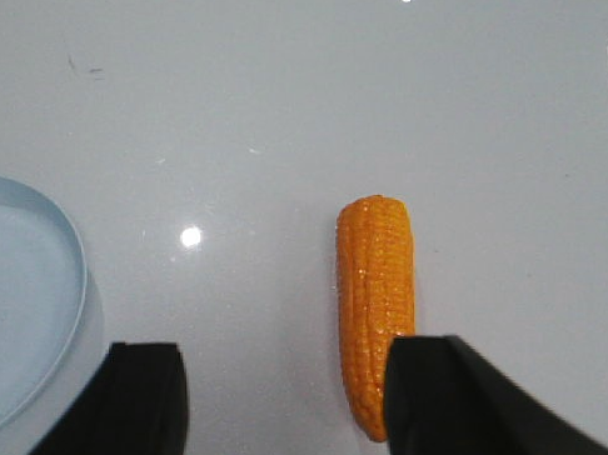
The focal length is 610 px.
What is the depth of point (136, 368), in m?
0.102
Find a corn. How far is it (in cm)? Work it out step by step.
Pixel: (373, 229)
Endpoints: (373, 196), (380, 441)
Span in pixels = sqrt((380 - 373)^2 + (441 - 196)^2) = 245 px
Real span: about 13.3 cm
Distance = focal length * real span / span in pixels = 610 * 13.3 / 245 = 33.1 cm
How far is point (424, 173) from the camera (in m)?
0.417
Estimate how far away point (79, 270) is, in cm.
37.4
